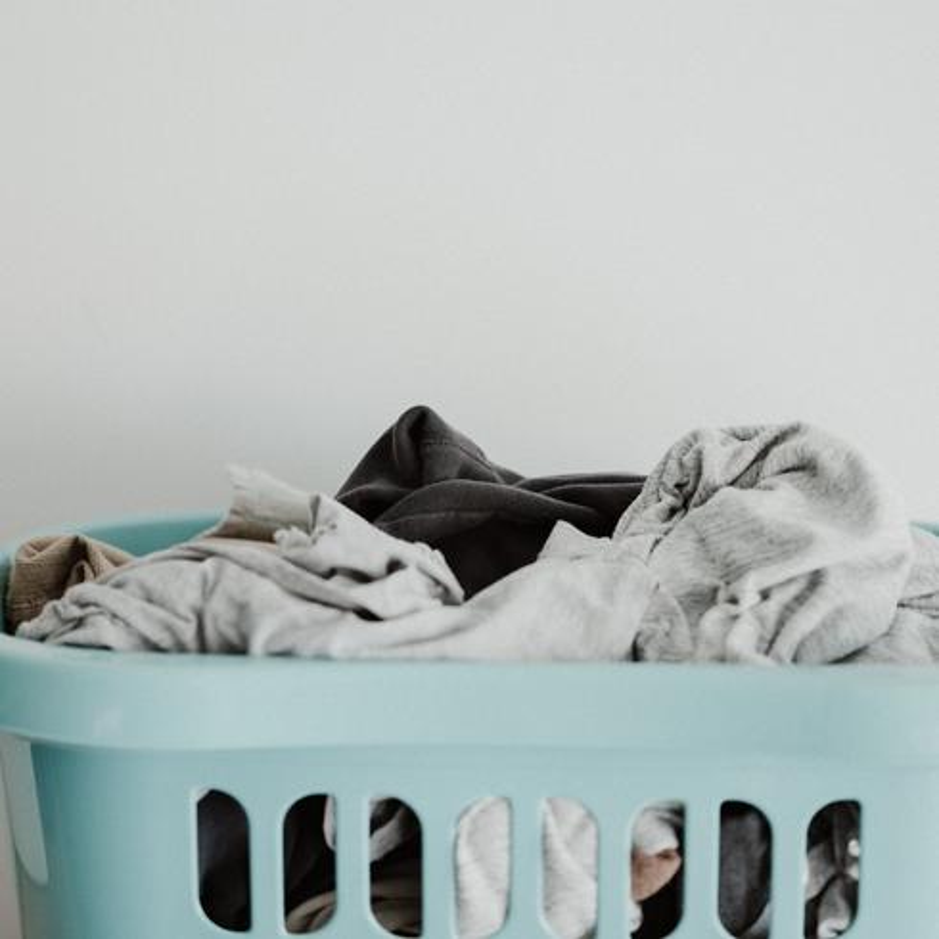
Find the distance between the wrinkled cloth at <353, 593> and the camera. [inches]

Its depth is about 55.0 in.

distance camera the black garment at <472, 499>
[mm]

The black garment at <472, 499> sits about 1631 mm away.

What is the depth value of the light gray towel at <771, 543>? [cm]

148.9 cm, roughly.

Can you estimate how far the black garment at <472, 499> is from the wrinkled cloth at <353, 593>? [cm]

I get 24.8 cm.

